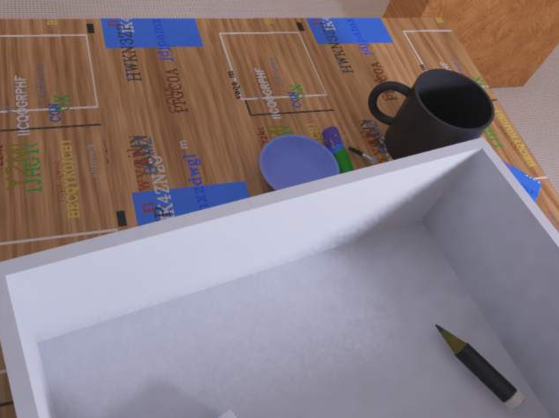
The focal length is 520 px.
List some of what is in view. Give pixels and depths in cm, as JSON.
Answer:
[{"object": "mug", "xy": [442, 101], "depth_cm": 60.9}, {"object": "marker", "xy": [484, 370], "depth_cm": 45.3}, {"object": "bowl", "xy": [295, 161], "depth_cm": 55.5}, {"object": "battery", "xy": [337, 149], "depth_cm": 56.0}]

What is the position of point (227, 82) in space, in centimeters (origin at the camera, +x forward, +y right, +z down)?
(60.3, -6.0, -14.5)

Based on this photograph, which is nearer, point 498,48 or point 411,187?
point 411,187

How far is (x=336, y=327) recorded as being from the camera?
1.510 ft

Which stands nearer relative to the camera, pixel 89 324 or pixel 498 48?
pixel 89 324

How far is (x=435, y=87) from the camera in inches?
23.41

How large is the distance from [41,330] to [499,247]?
384mm

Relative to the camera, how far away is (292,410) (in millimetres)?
411

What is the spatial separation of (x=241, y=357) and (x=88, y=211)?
0.631ft

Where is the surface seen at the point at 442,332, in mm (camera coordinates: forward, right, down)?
(470, 146, 111)

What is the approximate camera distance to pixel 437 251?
533 millimetres

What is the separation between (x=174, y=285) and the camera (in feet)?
1.37

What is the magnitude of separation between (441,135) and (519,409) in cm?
26.6

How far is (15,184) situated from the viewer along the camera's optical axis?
468 mm

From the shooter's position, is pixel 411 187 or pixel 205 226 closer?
pixel 205 226

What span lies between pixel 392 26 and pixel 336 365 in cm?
49.7

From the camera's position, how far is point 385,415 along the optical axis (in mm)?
426

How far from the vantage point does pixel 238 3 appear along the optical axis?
182.4cm
